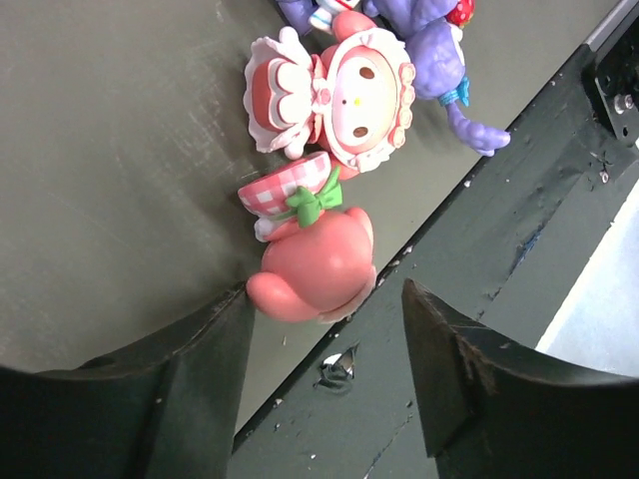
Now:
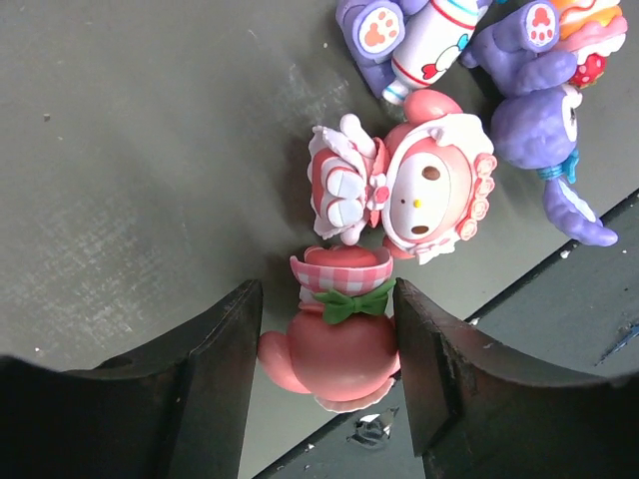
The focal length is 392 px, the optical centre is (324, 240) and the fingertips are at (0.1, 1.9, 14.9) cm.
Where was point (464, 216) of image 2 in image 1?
[394, 125]
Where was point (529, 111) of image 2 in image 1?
[428, 38]
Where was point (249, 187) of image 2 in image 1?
[186, 118]
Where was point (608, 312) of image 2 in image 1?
[506, 233]
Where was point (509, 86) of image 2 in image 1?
[408, 24]
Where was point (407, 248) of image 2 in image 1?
[348, 160]
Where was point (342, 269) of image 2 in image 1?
[298, 167]
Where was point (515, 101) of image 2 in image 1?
[414, 36]
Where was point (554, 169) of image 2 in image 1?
[453, 92]
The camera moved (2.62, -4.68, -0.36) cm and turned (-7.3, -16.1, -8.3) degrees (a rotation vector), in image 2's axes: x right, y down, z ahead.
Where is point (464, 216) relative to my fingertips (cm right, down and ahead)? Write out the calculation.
Match in image 1: (394, 125)
Lens distortion: small
Corrected for the turn = (394, 125) rotated by (7.3, 16.1, 8.3) degrees = (547, 75)
Disparity in y = 75 - 216 = -141 px
Pixels from centre = 75 - 240 = -165 px
Depth = (focal length * move down - pixels from centre * move ahead) / disparity = (392 * (-4.68) - (-165) * (-0.36)) / (-141) = (-1834.56 - 59.4) / (-141) = -1893.96 / (-141) = 13.4 cm
Right of the camera = (x - centre x) * depth / focal length = (464 - 324) * 13.4 / 392 = 4.8 cm
Down from the camera = (y - centre y) * depth / focal length = (216 - 240) * 13.4 / 392 = -0.8 cm
From the fingertips = (right, down, depth) - fingertips = (4.8, -0.8, 13.4) - (0.1, 1.9, 14.9) = (4.7, -2.7, -1.5) cm
Between the fingers? no
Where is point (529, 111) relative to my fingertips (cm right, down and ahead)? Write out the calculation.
Match in image 1: (428, 38)
Lens distortion: small
Corrected for the turn = (428, 38) rotated by (7.3, 16.1, 8.3) degrees = (616, -36)
Disparity in y = -36 - 111 = -147 px
Pixels from centre = -36 - 240 = -276 px
Depth = (focal length * move down - pixels from centre * move ahead) / disparity = (392 * (-4.68) - (-276) * (-0.36)) / (-147) = (-1834.56 - 99.36) / (-147) = -1933.92 / (-147) = 13.2 cm
Right of the camera = (x - centre x) * depth / focal length = (529 - 324) * 13.2 / 392 = 6.9 cm
Down from the camera = (y - centre y) * depth / focal length = (111 - 240) * 13.2 / 392 = -4.3 cm
From the fingertips = (right, down, depth) - fingertips = (6.9, -4.3, 13.2) - (0.1, 1.9, 14.9) = (6.8, -6.2, -1.7) cm
Between the fingers? no
